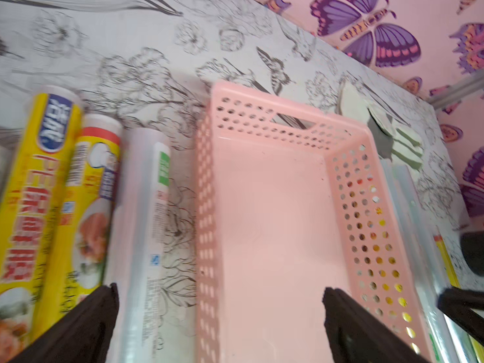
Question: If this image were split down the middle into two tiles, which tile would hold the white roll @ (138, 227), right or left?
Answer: Left.

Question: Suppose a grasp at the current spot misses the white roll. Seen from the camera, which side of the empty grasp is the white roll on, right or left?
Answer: Left.

